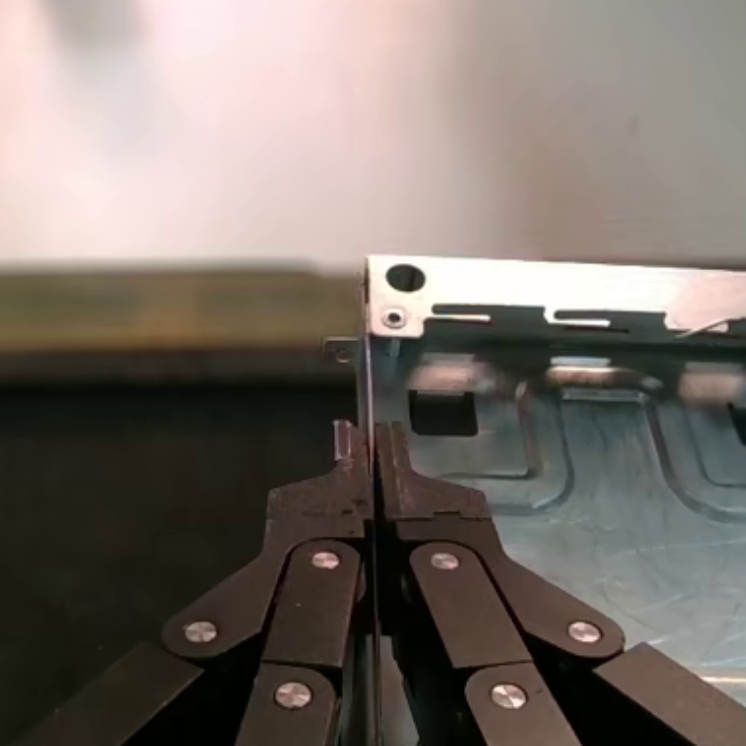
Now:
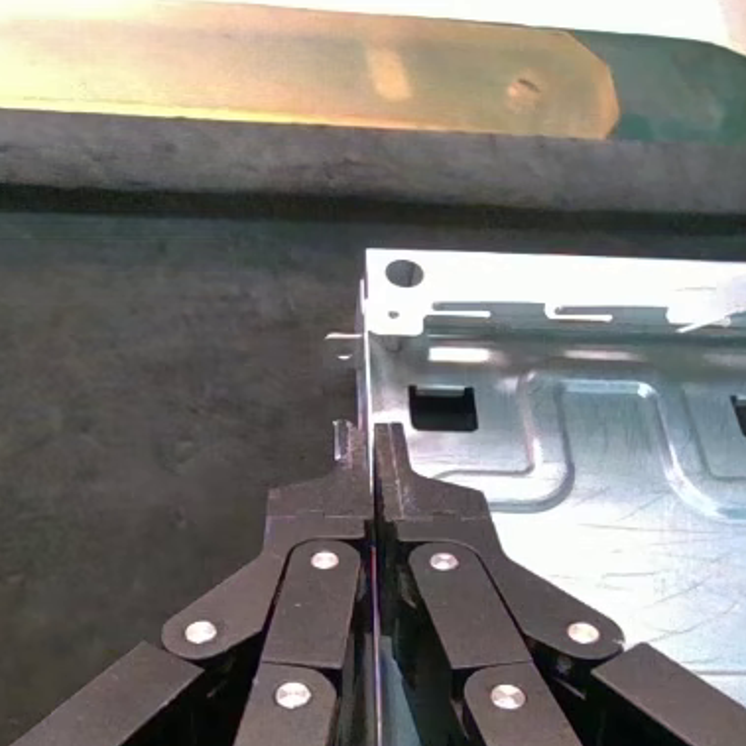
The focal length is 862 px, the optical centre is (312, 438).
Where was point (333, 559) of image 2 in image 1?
on the gripper
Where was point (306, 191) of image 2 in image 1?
hidden
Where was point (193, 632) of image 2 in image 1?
on the gripper
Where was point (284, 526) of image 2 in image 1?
on the gripper
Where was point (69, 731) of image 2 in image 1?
on the gripper
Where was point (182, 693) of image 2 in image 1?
on the gripper
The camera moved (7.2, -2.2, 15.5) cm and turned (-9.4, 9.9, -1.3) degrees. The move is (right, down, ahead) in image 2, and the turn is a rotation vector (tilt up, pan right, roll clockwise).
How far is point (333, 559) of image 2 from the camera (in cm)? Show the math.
Same point in image 1: it moves with the camera, so can't triangulate
Estimated depth ≈ 11.5 cm
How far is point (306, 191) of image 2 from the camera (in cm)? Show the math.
Same point in image 1: hidden, so can't triangulate
Estimated depth ≈ 19.5 cm
